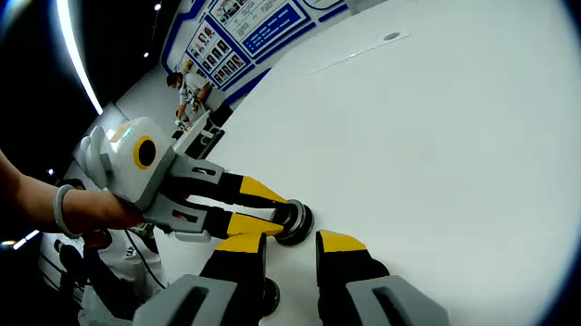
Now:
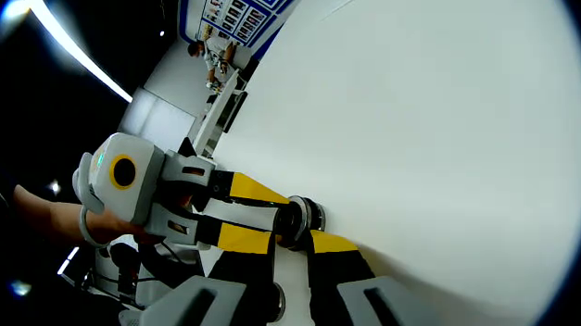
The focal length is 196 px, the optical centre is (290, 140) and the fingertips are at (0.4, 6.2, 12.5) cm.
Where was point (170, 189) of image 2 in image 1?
[175, 185]
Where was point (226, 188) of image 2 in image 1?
[236, 187]
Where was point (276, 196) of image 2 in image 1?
[278, 197]
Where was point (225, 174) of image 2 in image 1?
[234, 177]
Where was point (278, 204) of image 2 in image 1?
[278, 203]
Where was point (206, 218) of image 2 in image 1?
[216, 209]
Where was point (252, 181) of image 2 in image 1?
[259, 183]
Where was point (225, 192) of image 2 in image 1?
[235, 189]
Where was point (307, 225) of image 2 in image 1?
[299, 225]
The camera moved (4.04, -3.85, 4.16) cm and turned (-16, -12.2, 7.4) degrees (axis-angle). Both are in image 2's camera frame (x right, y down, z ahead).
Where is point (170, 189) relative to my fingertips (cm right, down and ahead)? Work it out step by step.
Match in image 1: (175, 185)
Lens distortion: too large to triangulate
Estimated depth ~ 15.0 cm
Right of the camera ~ -10.9 cm
Down from the camera ~ 4.5 cm
From the fingertips = (right, down, depth) - fingertips = (-10.9, 4.5, 15.0) - (0.4, 6.2, 12.5) = (-11.3, -1.7, 2.5) cm
Would closing now pinch that exact spot? no
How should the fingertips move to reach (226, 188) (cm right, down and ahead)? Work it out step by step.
Match in image 1: (236, 187)
Lens distortion: small
With the camera's turn undone = (236, 187) rotated by (16, 12.2, -7.4) degrees = (283, 134)
Disparity in x = 283 - 226 = 57 px
Pixels from centre = 283 - 290 = -7 px
Depth = (focal length * move right - pixels from centre * move ahead) / disparity = (196 * 4.04 - (-7) * 4.16) / 57 = (791.84 - (-29.12)) / 57 = 820.96 / 57 = 14.4 cm
Right of the camera ~ -5.0 cm
Down from the camera ~ 3.8 cm
From the fingertips = (right, down, depth) - fingertips = (-5.0, 3.8, 14.4) - (0.4, 6.2, 12.5) = (-5.4, -2.4, 1.9) cm
Would closing now pinch that exact spot? no
